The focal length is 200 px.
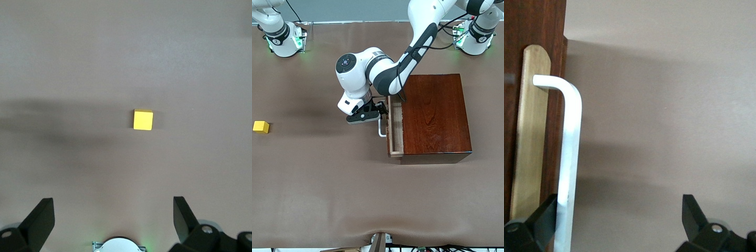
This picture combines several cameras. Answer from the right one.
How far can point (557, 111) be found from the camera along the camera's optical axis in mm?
171

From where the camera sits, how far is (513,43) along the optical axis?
128 millimetres

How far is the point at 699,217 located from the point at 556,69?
151 millimetres

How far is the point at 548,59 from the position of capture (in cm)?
15.6

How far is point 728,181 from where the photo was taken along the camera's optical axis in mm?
256

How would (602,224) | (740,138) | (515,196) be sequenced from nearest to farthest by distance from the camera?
(515,196) → (740,138) → (602,224)

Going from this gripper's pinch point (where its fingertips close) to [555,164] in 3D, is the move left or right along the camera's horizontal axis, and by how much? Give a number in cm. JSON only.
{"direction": "left", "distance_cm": 5.6}

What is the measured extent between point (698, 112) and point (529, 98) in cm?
20.2

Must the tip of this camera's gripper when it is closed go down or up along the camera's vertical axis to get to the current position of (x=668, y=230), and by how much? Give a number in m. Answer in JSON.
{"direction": "down", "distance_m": 0.076}

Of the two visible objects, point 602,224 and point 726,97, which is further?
point 602,224

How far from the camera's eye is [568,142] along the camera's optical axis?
0.444 feet

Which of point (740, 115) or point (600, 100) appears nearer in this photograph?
point (740, 115)

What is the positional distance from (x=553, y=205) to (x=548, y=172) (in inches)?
1.40

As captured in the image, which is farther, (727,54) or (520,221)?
(727,54)

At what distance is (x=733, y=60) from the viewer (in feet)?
0.850

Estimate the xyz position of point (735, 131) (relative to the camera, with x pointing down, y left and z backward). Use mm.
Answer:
(7, -136, -256)

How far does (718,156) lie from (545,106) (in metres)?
0.214

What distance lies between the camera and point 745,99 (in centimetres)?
25.5

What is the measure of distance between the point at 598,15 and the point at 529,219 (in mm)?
276

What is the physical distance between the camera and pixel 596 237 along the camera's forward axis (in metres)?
0.286

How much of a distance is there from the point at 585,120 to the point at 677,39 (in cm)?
16.8

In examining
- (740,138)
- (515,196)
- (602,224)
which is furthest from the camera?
(602,224)

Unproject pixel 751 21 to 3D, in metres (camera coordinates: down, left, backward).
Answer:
(-0.134, -0.155, -0.256)

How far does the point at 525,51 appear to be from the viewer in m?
0.136

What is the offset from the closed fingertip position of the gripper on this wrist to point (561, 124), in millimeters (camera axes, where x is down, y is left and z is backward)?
(-66, 53, -14)

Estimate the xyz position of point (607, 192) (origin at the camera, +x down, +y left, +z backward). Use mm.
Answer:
(93, 32, -285)

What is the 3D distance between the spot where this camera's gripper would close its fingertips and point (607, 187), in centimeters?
12.6
